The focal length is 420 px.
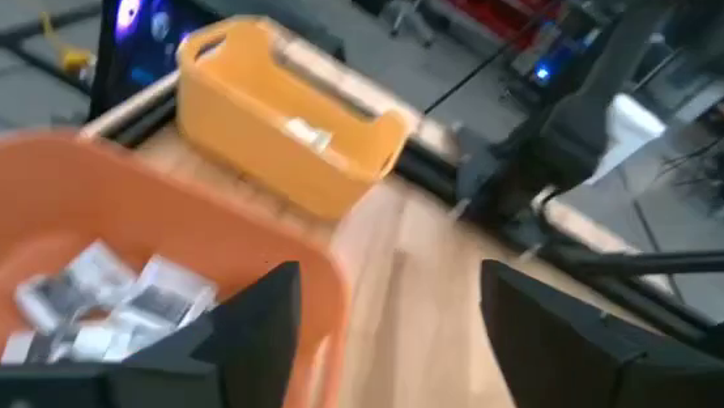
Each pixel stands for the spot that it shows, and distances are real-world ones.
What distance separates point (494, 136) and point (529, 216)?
2.728 m

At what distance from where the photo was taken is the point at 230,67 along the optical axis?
0.424 metres

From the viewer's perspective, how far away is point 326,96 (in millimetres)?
458

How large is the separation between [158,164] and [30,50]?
1669mm

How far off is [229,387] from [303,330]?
213 millimetres

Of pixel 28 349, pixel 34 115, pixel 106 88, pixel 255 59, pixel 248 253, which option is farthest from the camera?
pixel 34 115

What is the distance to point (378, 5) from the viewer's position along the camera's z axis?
1.698 meters

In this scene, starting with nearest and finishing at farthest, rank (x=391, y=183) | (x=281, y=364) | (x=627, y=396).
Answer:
(x=627, y=396) → (x=281, y=364) → (x=391, y=183)

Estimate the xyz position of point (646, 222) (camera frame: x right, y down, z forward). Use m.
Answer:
(2.191, 0.147, 3.269)

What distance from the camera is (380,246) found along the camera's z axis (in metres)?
0.418

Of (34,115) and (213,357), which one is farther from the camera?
(34,115)

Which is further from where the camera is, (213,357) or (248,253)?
(248,253)

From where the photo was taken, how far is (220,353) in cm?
6.0

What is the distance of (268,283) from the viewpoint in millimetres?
89

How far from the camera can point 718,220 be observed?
4.159 meters

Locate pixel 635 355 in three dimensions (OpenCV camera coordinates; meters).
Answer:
(0.039, 0.022, 0.061)

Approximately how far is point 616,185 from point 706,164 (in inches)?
70.23

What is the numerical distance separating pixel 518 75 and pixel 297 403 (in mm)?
4366

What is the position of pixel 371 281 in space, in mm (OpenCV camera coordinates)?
(9, 70, 380)

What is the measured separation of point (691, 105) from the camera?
14.379 ft

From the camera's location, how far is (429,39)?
3.823 m

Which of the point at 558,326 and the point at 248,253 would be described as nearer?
the point at 558,326

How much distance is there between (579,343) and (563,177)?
0.440 m
